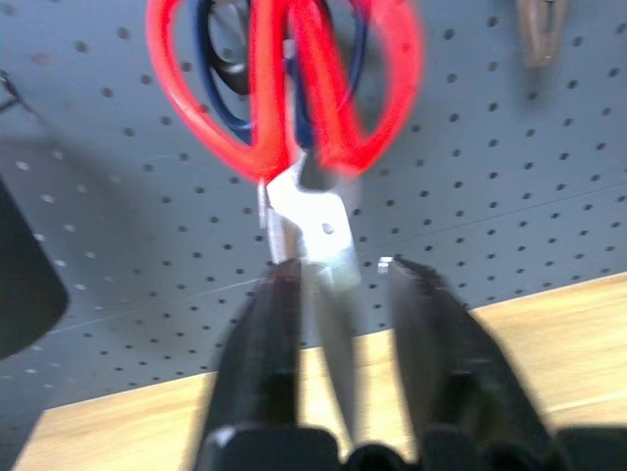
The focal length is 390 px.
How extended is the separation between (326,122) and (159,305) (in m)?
0.244

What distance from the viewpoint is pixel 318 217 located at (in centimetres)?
11.3

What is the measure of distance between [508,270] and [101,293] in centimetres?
32.4

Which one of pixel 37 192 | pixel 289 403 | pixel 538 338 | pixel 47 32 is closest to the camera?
pixel 289 403

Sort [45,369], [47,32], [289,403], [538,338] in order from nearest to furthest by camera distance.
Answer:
[289,403]
[47,32]
[538,338]
[45,369]

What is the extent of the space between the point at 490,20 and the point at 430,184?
10.1 centimetres

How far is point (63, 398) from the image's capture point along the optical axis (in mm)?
367

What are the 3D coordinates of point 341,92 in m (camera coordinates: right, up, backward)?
(0.010, 0.047, -0.126)

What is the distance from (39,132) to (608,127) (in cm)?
35.5

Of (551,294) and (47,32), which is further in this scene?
(551,294)

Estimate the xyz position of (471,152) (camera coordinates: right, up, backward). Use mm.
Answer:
(104, 56, -251)

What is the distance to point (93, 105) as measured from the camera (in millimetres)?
222

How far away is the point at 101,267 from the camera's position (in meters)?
0.285

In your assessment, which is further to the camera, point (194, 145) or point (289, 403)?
point (194, 145)

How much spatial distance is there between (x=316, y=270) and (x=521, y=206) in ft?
0.746

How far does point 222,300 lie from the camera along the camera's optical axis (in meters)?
0.313

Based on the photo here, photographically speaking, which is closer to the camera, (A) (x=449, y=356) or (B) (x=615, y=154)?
(A) (x=449, y=356)

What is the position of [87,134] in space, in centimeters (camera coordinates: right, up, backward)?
(-13.5, 6.2, -23.0)

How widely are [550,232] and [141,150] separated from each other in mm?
296

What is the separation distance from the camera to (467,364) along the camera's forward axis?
68 mm

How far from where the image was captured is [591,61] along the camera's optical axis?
223mm

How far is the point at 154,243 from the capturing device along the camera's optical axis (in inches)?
10.86

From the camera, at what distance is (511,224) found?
286 millimetres
